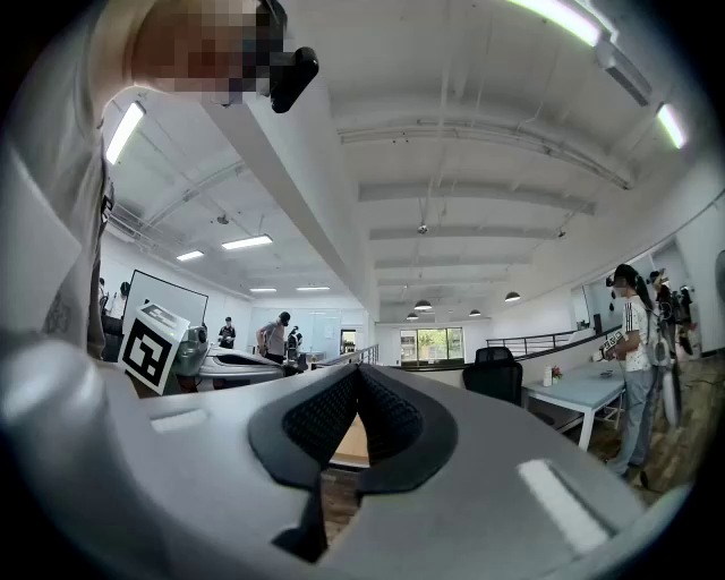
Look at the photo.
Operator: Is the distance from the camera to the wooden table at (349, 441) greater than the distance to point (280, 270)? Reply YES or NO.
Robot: NO.
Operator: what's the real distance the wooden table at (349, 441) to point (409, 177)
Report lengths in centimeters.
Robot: 325.5
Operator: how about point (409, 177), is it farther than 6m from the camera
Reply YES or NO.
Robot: NO.
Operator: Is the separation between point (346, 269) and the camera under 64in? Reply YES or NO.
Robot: NO.
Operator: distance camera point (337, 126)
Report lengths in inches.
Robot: 62.2
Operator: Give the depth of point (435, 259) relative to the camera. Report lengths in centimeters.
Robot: 531.7
